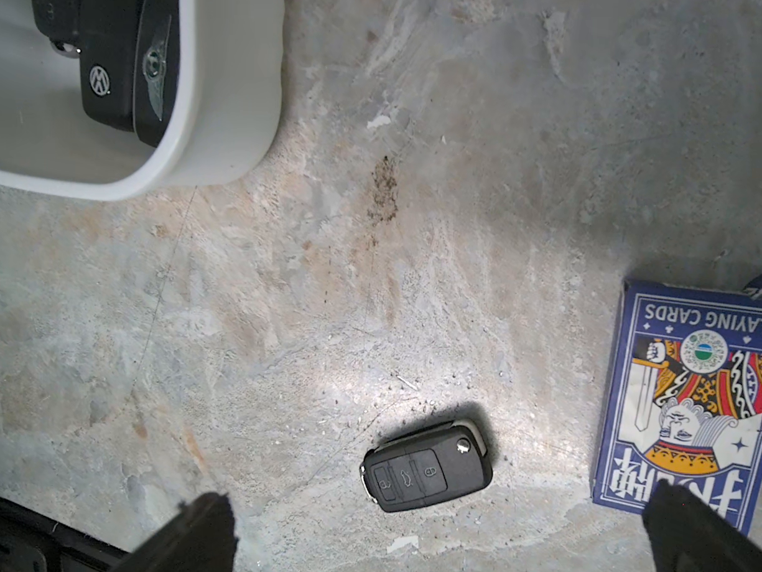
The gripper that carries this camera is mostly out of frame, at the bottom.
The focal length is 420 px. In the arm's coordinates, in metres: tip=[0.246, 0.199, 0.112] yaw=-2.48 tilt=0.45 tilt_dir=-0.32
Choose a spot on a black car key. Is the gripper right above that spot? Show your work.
Black car key: at (431, 465)
Going straight down, the gripper lands at: (501, 421)
Gap right in the picture ≈ -0.031 m
Gap up in the picture ≈ -0.018 m
Picture right, in the arm's axes = (cos(yaw), sin(yaw)) = (cos(-2.48), sin(-2.48)) = (-0.789, -0.614)
Picture up, in the arm's axes = (-sin(yaw), cos(yaw)) = (0.614, -0.789)
Move = gap right * picture right + gap up * picture up = -0.031 * (-0.789, -0.614) + (-0.018) * (0.614, -0.789) = (0.013, 0.033) m
Target = tip + move = (0.246, 0.199) + (0.013, 0.033) = (0.259, 0.232) m
Distance to move = sqrt(0.013^2 + 0.033^2) = 0.035 m
Lined up (within 0.02 m)? 0.035 >= 0.02, so no
